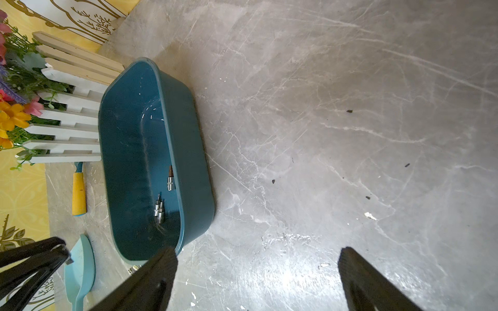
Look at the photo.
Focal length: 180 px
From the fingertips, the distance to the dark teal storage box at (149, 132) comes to 31 cm.
